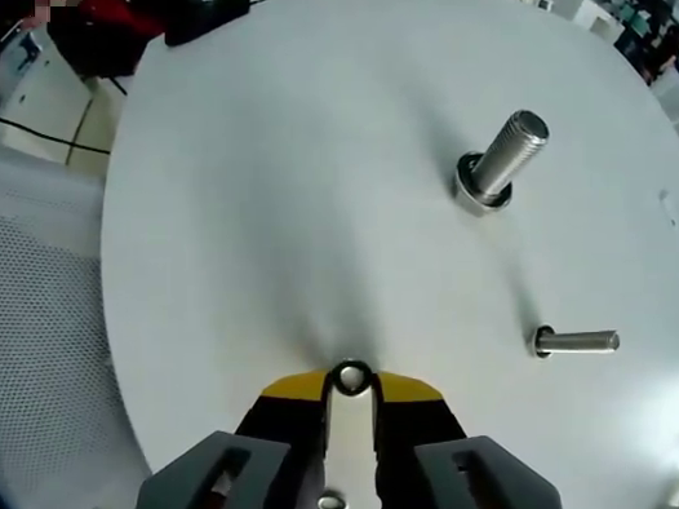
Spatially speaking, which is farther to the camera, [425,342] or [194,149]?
[194,149]

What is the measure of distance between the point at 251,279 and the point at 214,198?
0.056 m

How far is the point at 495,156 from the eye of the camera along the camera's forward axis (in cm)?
10.5

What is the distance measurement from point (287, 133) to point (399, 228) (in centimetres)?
9.2

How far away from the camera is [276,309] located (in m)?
0.132

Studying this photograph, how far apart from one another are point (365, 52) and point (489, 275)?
19.8 centimetres

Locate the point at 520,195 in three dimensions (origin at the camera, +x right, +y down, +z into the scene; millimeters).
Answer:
(117, -38, 147)

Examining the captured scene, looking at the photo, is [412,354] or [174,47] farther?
[174,47]

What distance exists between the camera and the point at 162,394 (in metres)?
0.119

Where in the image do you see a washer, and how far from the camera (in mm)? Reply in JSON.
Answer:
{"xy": [353, 380], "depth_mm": 121}

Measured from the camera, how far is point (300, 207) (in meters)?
0.146

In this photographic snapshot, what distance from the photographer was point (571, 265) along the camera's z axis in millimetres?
133

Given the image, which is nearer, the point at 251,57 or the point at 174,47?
the point at 251,57

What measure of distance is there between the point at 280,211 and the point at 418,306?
8.8 cm

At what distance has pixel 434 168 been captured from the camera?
0.497 ft

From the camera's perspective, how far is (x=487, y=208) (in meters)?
0.127

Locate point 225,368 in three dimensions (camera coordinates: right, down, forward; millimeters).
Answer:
(-59, 59, 124)

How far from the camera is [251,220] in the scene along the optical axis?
5.70 inches
